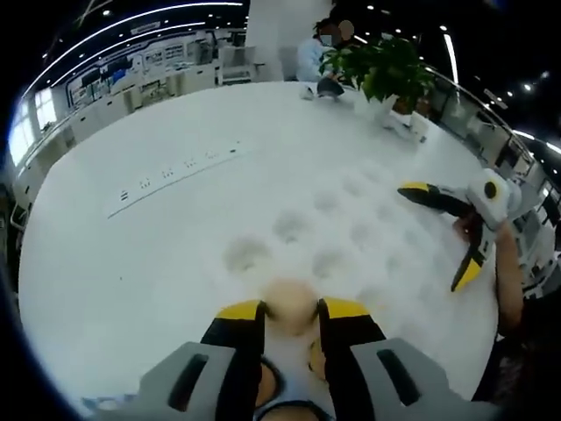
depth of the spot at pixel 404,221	20.0 cm
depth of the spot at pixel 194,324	12.7 cm
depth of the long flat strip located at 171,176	24.4 cm
